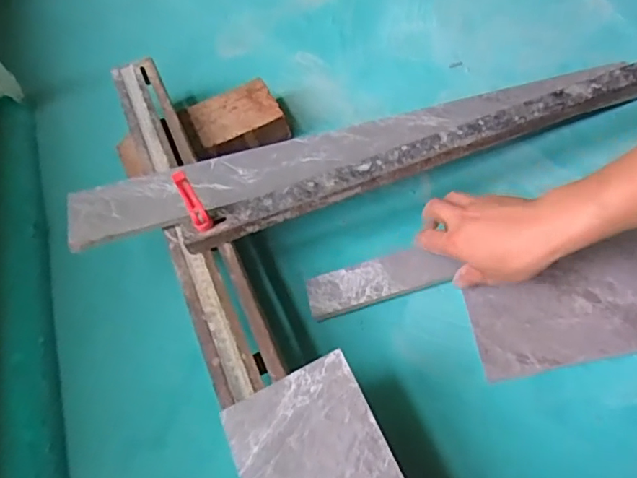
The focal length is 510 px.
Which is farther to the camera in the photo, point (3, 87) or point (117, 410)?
point (3, 87)

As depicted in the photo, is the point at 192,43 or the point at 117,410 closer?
the point at 117,410

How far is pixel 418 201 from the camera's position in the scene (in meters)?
0.634

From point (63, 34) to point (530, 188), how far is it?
0.893m

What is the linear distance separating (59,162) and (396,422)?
59.2 centimetres

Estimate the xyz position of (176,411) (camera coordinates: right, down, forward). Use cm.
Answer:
(-13.6, 17.0, 55.0)

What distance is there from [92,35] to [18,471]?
0.758m

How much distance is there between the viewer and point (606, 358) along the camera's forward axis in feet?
1.565

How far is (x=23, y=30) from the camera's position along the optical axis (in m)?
1.002

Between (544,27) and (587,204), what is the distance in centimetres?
50.4

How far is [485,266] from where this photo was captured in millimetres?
453

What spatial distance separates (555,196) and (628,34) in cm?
52.0

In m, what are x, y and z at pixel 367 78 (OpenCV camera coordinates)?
(0.081, -0.256, 0.794)

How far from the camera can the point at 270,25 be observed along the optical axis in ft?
2.867

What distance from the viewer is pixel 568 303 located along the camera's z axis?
0.509 meters

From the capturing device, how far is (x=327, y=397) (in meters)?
0.416

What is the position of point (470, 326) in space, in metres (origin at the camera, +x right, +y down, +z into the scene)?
(0.161, 0.090, 0.526)

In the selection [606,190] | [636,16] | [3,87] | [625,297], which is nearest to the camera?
[606,190]

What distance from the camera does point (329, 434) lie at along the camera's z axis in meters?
0.400

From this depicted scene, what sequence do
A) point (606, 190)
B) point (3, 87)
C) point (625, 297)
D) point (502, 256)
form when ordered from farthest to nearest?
point (3, 87) > point (625, 297) > point (502, 256) > point (606, 190)

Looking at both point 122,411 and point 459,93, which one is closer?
point 122,411

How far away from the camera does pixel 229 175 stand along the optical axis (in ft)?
1.939

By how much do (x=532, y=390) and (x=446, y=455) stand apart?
104 millimetres
